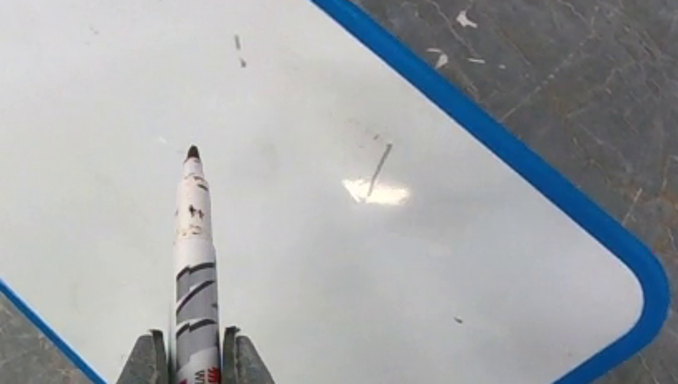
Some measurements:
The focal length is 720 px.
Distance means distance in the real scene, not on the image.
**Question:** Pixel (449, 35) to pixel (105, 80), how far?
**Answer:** 20.8 cm.

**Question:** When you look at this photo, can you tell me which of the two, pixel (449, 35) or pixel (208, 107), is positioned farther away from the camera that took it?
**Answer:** Pixel (449, 35).

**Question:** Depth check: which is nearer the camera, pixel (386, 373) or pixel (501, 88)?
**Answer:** Pixel (386, 373).

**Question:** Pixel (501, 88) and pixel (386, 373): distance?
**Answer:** 19.3 cm.

